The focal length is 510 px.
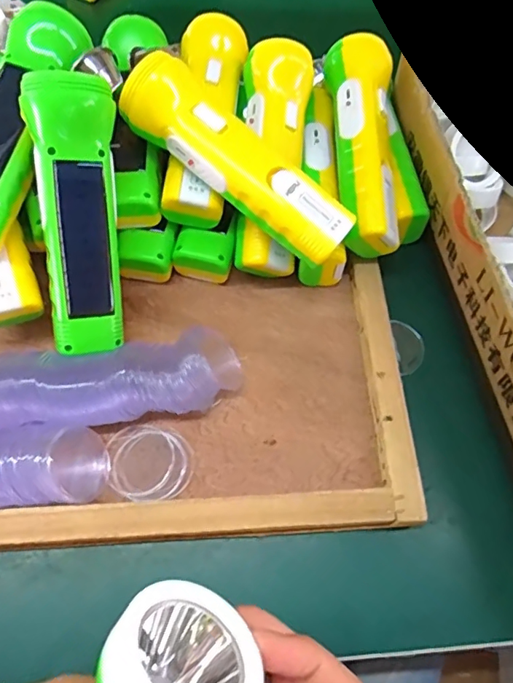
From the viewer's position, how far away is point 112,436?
1.074 ft

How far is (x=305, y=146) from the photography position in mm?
393

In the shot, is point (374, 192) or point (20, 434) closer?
point (20, 434)

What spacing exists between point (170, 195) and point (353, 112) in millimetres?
150

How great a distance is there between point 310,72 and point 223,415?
0.259m

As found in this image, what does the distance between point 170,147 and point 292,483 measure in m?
0.228

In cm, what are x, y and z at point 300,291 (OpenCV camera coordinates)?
(3.3, -3.8, 38.9)

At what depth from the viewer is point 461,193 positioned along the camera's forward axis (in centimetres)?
33.6

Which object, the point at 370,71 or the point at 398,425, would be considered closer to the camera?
the point at 398,425

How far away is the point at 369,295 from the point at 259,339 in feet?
0.280

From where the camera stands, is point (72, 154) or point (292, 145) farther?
point (292, 145)

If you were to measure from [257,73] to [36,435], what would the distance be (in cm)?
29.2

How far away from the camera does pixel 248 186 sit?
0.318 metres

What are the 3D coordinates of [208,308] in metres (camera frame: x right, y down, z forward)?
(-0.035, -0.024, 0.378)

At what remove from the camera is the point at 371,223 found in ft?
1.134

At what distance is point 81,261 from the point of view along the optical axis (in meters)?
0.313

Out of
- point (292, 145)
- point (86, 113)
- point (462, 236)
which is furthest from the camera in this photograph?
point (292, 145)

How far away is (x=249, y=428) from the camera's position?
1.111 feet

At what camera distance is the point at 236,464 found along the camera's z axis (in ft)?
1.072

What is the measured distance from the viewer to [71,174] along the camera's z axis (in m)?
0.301

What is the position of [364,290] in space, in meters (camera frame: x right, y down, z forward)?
(0.079, -0.037, 0.373)

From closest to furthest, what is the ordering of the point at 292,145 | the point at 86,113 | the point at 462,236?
1. the point at 86,113
2. the point at 462,236
3. the point at 292,145

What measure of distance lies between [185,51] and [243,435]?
0.289 meters
